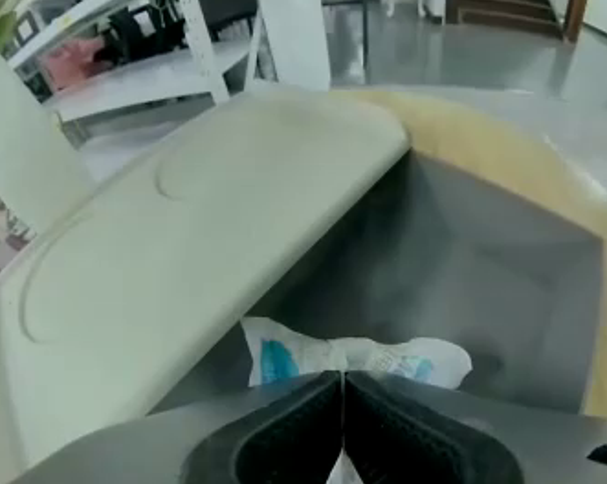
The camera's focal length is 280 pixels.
**Which one is deeper in the image, the surface at (439, 120) or the surface at (397, 22)?
[A] the surface at (439, 120)
[B] the surface at (397, 22)**
B

**Tell which is farther away: the surface at (428, 85) or the surface at (334, 79).
[A] the surface at (334, 79)
[B] the surface at (428, 85)**
A

**How much distance lies between the surface at (142, 147) and the surface at (428, 85), point to point?
[A] 1.8 m
[B] 0.4 m
[C] 0.9 m
[D] 3.6 m**
A

**Which of these two is further from the camera: the surface at (142, 147), the surface at (580, 118)?
[A] the surface at (142, 147)
[B] the surface at (580, 118)**
A

**Guess how far the surface at (252, 52) is from the lens.
[A] 0.6 m
[B] 1.1 m
[C] 0.4 m**
B

**need distance the surface at (397, 22) to the surface at (334, 79)
[A] 1.1 m
[B] 1.7 m**
B

